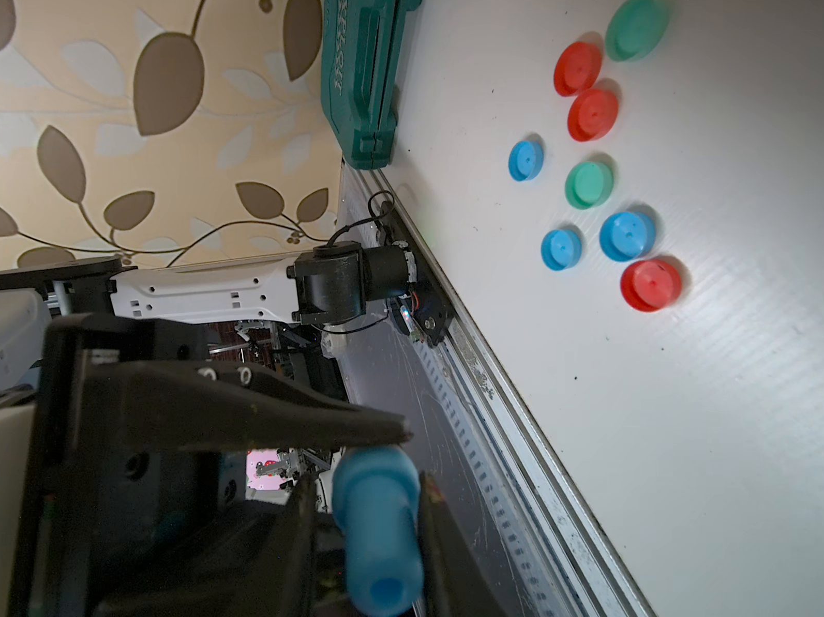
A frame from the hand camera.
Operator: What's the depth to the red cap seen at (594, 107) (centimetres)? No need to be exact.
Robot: 19 centimetres
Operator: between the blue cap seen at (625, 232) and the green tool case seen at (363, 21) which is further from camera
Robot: the green tool case
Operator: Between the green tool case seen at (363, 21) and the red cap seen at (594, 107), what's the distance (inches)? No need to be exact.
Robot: 11 inches
